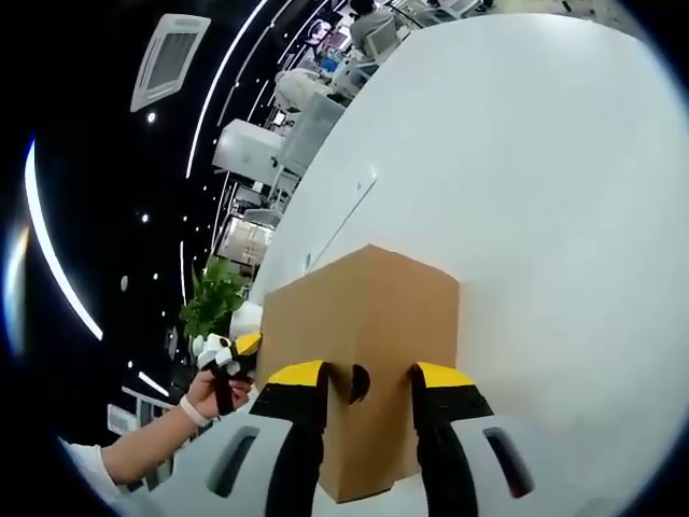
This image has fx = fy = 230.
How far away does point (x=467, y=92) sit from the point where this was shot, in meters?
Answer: Estimated at 0.209 meters.
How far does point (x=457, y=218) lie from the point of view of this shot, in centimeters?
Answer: The camera is 19.4 centimeters from point (x=457, y=218).
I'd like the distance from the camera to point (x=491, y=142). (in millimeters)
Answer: I'd say 171 millimeters.
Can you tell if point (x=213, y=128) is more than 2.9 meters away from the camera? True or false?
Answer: True.
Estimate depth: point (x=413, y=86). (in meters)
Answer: Around 0.335 meters.
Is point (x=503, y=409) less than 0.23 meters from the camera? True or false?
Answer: True.
